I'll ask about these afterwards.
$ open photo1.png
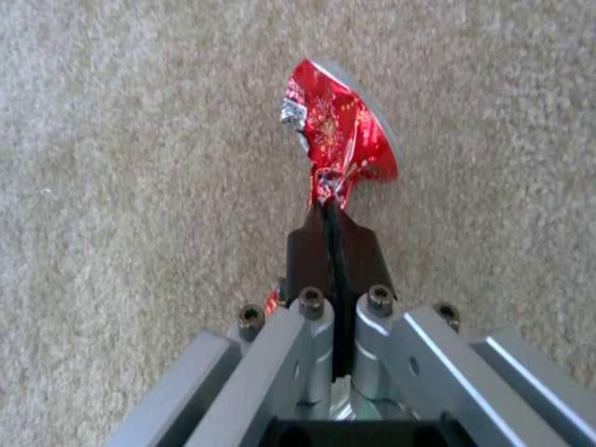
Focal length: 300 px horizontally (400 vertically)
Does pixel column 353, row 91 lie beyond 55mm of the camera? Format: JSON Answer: {"answer": true}
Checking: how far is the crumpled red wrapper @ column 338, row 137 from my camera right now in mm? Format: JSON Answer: {"answer_mm": 135}
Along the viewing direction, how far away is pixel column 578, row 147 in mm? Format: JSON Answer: {"answer_mm": 133}
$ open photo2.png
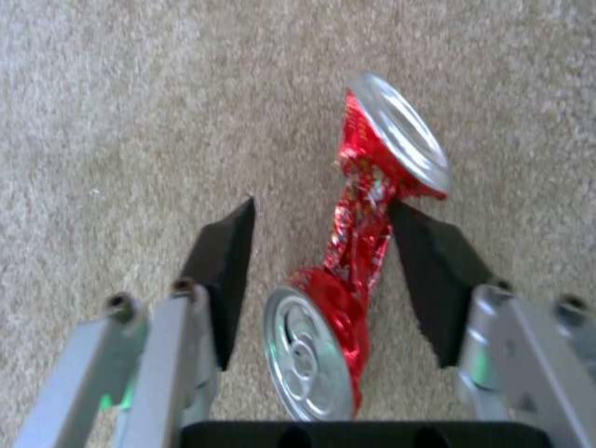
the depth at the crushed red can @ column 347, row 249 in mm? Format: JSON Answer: {"answer_mm": 123}
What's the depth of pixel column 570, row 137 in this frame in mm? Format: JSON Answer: {"answer_mm": 134}
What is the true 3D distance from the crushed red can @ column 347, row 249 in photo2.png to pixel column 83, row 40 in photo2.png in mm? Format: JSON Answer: {"answer_mm": 205}
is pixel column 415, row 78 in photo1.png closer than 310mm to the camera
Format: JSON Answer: {"answer": true}
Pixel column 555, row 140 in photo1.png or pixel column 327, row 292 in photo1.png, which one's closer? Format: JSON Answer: {"answer": "pixel column 327, row 292 in photo1.png"}
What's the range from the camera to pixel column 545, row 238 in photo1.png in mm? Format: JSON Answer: {"answer_mm": 133}
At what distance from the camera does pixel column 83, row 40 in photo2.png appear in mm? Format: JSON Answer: {"answer_mm": 197}
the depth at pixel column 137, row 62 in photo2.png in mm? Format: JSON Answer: {"answer_mm": 187}
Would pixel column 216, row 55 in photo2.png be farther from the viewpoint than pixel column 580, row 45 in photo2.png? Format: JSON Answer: {"answer": true}
